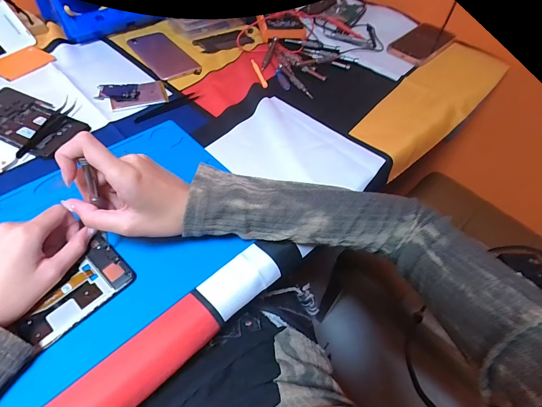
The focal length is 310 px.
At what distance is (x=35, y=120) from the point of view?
0.420m

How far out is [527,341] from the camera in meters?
0.202

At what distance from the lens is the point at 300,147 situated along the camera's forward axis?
432 mm

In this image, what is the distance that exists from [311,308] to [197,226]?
27.2 centimetres

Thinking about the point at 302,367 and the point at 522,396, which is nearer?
the point at 522,396

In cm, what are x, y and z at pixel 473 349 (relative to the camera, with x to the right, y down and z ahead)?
(15.2, 10.9, 23.5)

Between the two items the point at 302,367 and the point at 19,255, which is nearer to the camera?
the point at 19,255

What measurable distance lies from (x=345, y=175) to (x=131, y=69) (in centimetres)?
39.3

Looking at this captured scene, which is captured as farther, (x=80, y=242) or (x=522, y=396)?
(x=80, y=242)

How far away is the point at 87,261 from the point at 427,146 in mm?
481

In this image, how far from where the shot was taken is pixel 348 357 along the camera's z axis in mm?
959

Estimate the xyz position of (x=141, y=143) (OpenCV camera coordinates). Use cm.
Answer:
(-17.1, -7.9, 41.2)

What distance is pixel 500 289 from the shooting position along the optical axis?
9.41 inches

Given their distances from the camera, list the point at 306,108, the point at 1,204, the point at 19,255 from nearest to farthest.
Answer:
1. the point at 19,255
2. the point at 1,204
3. the point at 306,108

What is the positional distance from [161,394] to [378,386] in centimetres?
76.0

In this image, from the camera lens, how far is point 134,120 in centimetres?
44.3

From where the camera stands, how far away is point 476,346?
232 millimetres

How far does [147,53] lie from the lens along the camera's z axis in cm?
55.5

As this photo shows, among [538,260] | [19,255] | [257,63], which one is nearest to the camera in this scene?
[19,255]

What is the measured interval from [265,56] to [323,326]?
848 millimetres

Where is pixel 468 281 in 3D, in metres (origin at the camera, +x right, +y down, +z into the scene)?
(0.162, 0.064, 0.258)

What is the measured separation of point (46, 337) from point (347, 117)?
45.1cm

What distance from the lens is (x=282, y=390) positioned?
12.34 inches
